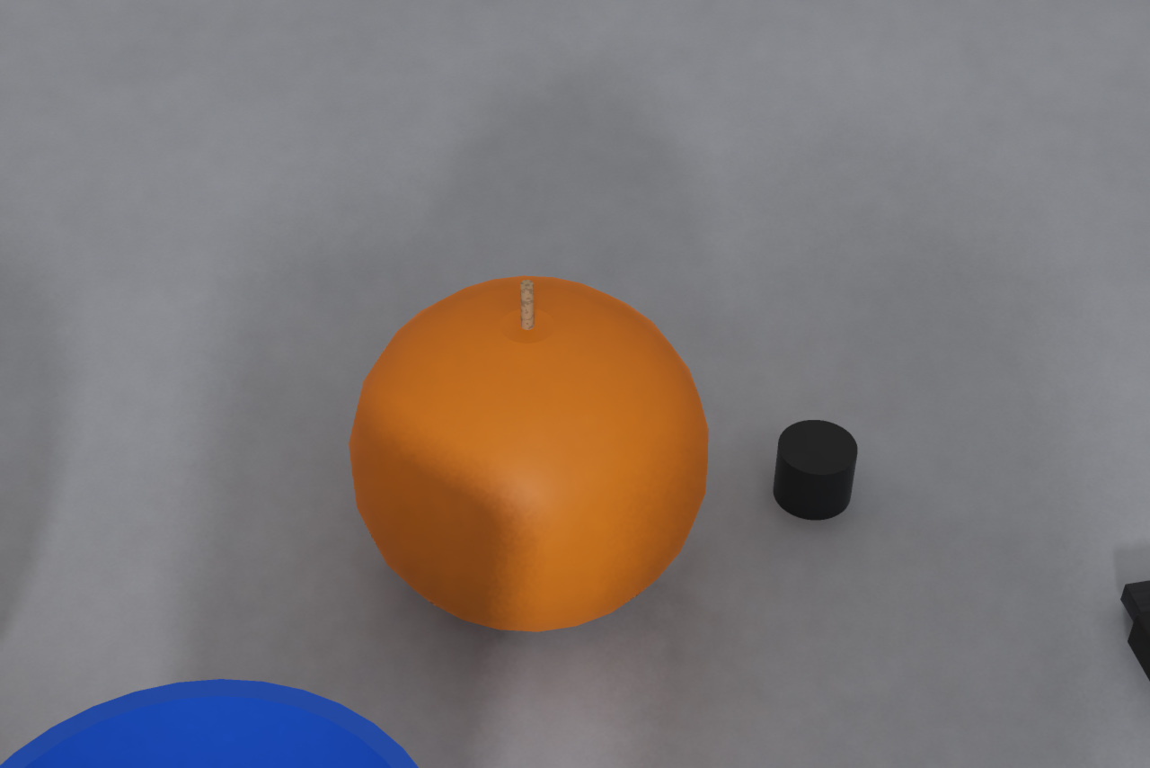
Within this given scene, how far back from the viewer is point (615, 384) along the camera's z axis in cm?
33.3

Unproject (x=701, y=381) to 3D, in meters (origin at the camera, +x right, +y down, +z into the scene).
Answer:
(0.030, -0.001, 0.427)

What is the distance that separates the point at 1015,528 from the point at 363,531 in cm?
14.4

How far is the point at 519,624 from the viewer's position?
0.346 metres

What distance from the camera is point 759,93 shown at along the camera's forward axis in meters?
0.523

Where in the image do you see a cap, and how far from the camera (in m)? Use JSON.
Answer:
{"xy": [815, 469], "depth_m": 0.384}

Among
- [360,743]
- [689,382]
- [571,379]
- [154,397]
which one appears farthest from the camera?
[154,397]

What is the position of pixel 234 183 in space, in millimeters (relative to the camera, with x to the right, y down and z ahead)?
(-94, -55, 487)

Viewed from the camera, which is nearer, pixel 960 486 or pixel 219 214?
pixel 960 486

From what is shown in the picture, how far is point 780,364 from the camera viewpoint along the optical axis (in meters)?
0.432

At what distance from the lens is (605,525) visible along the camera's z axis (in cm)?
33.0

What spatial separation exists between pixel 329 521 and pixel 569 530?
0.084m

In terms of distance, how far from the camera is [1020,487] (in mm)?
401

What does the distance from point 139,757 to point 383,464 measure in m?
0.098

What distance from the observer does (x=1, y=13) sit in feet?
1.821

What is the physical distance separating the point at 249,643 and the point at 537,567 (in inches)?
2.87

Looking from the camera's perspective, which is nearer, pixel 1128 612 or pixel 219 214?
pixel 1128 612

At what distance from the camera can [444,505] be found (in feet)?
1.077
